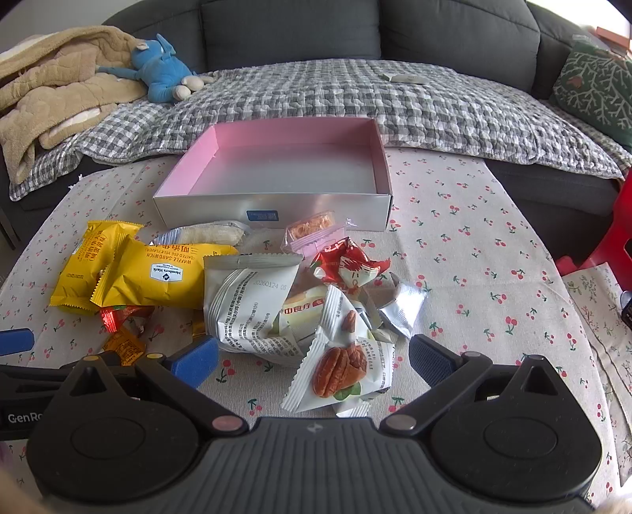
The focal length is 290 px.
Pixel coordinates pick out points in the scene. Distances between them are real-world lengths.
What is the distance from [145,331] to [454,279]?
279 mm

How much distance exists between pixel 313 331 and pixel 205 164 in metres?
0.342

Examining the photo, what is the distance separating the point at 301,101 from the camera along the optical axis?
0.427m

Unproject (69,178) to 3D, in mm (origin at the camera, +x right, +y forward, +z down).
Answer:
(-558, 476, -205)

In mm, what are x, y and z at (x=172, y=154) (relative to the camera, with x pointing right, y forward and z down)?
(-254, 459, -206)

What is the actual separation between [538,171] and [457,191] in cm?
24.2

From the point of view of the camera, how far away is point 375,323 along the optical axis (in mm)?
205

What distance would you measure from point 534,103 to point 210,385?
954 millimetres

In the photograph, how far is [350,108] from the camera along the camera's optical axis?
1.345 feet

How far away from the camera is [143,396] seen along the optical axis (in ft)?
0.248

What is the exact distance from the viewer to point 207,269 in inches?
7.70

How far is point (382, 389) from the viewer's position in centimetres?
15.4

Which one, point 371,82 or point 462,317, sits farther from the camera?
point 371,82

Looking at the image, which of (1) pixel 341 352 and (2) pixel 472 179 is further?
(2) pixel 472 179

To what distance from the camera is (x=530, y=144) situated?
0.378 metres

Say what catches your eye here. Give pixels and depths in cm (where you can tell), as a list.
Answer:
- red stool (616, 222)
- empty pink-lined box (375, 138)
- white printed packet (249, 305): 16.3 cm
- white pecan packet (344, 368): 14.7 cm
- red wrapper (344, 265): 20.4 cm

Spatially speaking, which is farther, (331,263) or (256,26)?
(256,26)

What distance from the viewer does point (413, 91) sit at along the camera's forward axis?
42.0 cm
